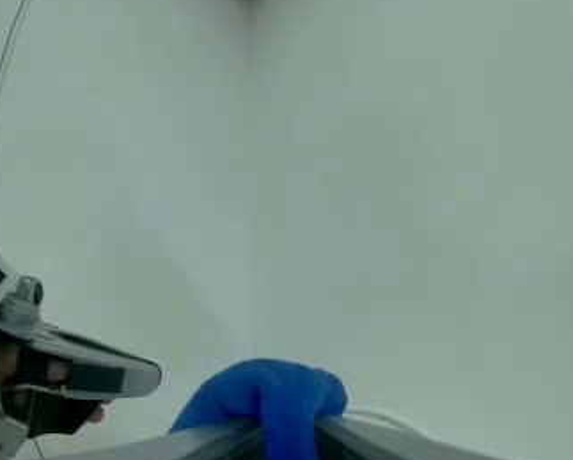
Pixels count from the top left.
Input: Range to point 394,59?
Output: 65.9 cm.
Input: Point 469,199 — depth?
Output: 48.7 cm.
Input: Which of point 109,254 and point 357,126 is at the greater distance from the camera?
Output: Point 357,126.
